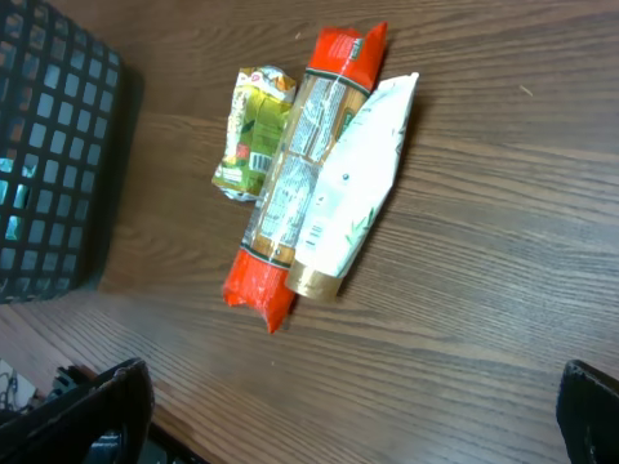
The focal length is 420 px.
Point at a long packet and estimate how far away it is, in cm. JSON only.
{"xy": [341, 71], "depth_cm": 38.6}
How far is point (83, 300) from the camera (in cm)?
59.2
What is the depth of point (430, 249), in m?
0.360
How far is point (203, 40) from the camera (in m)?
0.563
